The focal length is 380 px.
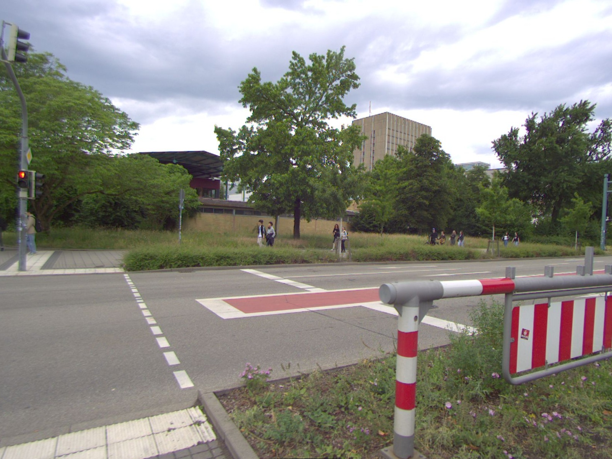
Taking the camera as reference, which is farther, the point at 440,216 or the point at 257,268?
the point at 440,216

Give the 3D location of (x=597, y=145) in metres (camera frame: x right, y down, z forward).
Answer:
(39.99, -11.03, 51.22)

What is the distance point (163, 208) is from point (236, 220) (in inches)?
427

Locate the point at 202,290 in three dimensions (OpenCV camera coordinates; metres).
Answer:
(-2.57, 1.47, 9.38)

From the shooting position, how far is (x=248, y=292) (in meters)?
9.38

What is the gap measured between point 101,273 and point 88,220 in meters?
16.5

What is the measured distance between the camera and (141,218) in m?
26.0

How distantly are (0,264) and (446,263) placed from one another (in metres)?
18.9

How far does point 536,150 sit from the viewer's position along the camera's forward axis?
167 ft

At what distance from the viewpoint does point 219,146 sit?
27335mm

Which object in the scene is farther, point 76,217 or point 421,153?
point 421,153

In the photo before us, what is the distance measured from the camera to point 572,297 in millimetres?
3226

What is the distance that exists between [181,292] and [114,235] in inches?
590

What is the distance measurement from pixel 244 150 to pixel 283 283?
722 inches

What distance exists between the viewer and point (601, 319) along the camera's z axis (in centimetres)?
371

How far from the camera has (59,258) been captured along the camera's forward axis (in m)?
14.8

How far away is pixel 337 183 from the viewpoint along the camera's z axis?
18828 mm

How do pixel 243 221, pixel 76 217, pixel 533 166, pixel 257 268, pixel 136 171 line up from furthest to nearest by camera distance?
pixel 533 166
pixel 243 221
pixel 76 217
pixel 136 171
pixel 257 268

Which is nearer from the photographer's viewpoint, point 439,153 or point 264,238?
point 264,238

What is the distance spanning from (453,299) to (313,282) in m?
4.08

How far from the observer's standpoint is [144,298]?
26.8 ft

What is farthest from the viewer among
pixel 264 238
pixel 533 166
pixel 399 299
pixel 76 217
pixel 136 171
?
pixel 533 166

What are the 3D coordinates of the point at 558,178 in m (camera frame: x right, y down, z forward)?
(31.59, -6.12, 46.71)
